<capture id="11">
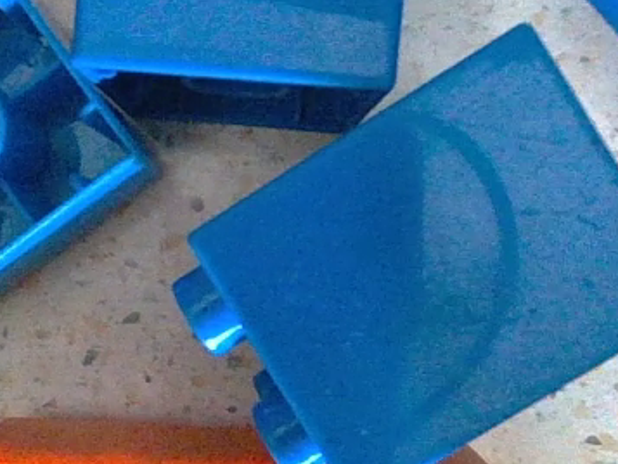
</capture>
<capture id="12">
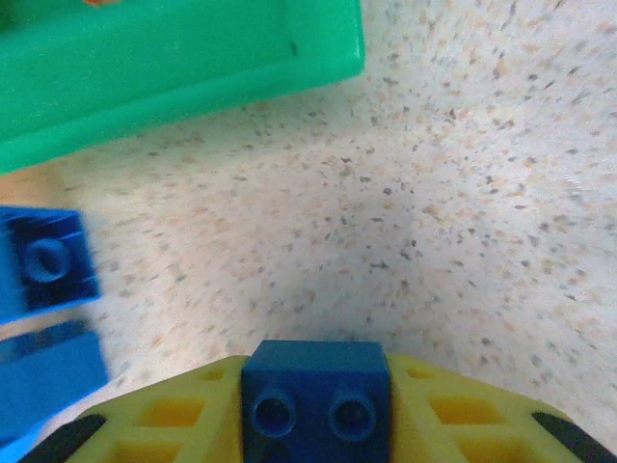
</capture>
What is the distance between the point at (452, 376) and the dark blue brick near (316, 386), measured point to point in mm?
28
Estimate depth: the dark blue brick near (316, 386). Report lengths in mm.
79
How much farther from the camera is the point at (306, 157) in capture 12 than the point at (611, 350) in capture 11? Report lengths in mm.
51
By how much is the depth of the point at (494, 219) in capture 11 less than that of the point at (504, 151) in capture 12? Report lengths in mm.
43
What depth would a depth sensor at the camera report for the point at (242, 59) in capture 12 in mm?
84
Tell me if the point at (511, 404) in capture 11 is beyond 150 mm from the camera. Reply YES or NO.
NO
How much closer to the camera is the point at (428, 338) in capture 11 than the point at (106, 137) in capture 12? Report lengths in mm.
29
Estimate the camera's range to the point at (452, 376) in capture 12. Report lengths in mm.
76
